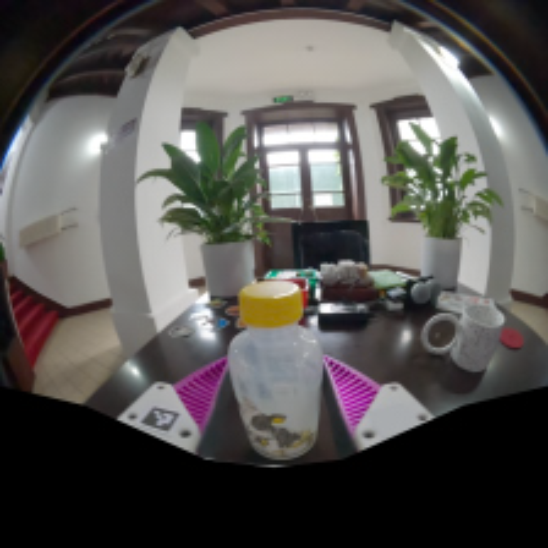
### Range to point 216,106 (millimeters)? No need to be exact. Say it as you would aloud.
two thousand eight hundred ninety-seven millimetres

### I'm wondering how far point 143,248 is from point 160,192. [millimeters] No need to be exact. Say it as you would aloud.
four hundred four millimetres

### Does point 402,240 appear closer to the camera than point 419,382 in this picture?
no

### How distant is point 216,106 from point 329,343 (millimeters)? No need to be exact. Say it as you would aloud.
four thousand two hundred thirty-three millimetres

